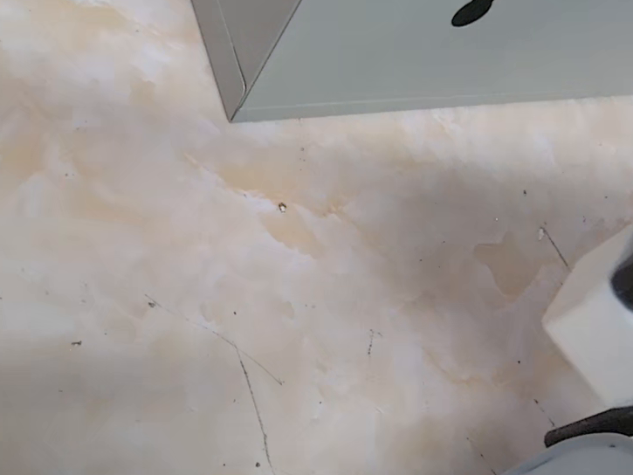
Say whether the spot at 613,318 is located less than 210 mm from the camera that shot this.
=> yes
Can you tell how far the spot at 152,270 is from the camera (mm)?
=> around 201 mm
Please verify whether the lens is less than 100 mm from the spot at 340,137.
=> no
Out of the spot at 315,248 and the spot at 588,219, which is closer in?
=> the spot at 315,248
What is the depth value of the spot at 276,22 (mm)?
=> around 200 mm
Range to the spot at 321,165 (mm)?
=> around 253 mm
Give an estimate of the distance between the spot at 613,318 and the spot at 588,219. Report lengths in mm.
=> around 218 mm
